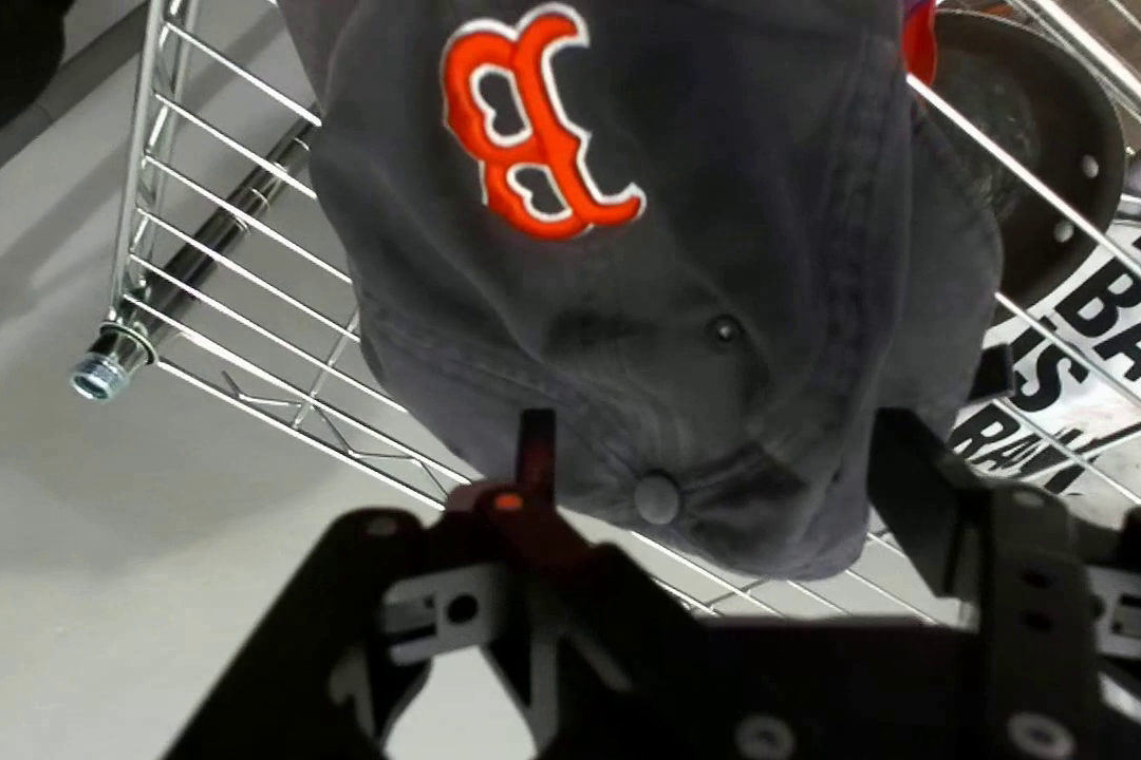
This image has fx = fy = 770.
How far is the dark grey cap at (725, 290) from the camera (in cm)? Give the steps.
Physical size ≈ 16.3 cm
Edge pixels: (354, 290), (995, 290)
Apparent size = 995 - 354 = 641 px
Depth = focal length · physical size / apparent size = 770 · 16.3 / 641 = 19.6 cm
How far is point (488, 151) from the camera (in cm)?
17.2
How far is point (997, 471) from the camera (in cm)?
62.5
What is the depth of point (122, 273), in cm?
32.5
